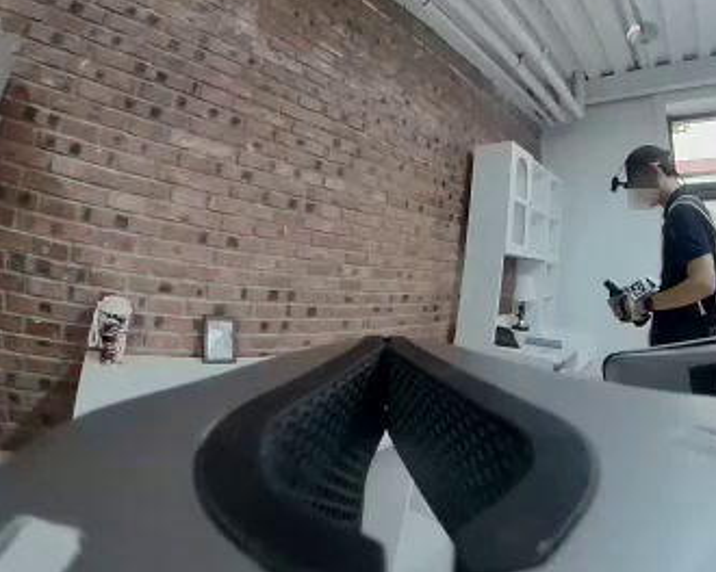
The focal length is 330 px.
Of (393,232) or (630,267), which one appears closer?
(393,232)

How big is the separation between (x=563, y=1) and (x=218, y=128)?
2.173 metres

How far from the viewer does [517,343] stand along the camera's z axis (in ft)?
5.692

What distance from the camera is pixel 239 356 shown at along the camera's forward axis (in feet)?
3.931

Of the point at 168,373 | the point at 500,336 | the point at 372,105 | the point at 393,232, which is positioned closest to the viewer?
the point at 168,373

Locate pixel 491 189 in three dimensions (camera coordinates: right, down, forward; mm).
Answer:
(753, -517, 1699)

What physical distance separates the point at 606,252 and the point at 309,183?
2.332m

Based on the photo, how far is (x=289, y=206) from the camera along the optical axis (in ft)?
3.922

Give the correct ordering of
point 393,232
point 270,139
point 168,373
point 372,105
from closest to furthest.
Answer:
1. point 168,373
2. point 270,139
3. point 372,105
4. point 393,232

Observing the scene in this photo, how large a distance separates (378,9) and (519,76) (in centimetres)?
126.0

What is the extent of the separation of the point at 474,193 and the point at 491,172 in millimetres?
165

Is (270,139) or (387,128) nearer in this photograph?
(270,139)

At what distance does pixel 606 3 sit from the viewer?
1200 millimetres

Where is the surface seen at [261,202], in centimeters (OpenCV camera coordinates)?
(-34.7, -28.4, 112.7)

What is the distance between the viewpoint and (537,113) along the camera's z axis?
2322 mm

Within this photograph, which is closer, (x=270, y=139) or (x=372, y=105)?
(x=270, y=139)

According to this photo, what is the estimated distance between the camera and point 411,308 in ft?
5.706

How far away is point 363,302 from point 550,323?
5.214 feet

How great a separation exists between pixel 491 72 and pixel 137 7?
209.3cm

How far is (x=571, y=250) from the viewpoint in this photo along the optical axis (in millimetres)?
2374

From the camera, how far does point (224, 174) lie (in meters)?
1.023

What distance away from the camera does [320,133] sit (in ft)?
3.934

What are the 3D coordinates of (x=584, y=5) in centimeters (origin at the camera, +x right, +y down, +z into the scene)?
(145.8, -168.3, 128.0)
